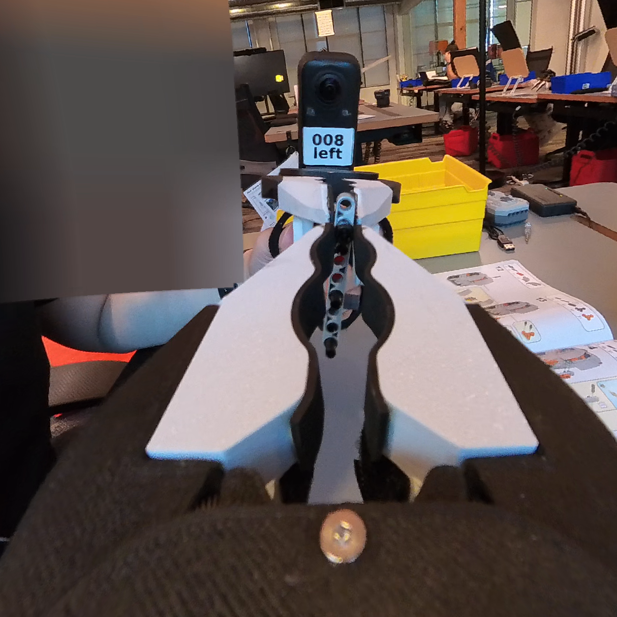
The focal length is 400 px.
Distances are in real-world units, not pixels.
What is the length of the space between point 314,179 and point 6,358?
0.231 m

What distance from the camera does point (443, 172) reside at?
2.165ft

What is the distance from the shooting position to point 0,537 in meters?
0.280

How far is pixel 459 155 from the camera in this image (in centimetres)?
433.4

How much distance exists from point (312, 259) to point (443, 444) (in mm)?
62

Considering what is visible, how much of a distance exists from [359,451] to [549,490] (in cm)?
24.1

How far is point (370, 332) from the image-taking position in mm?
413

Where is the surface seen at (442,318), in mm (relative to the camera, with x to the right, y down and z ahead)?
(31, 2, 89)

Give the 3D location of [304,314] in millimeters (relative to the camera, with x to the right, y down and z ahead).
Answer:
(0, 1, 100)

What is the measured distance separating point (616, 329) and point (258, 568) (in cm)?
41.7

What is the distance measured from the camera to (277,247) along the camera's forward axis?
0.832 feet

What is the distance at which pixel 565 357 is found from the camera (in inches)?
12.53

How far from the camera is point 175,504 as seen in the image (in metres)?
0.064

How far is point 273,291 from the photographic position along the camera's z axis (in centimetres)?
10.1

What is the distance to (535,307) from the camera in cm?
37.6

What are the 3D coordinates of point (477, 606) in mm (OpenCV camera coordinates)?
(19, 33, 47)
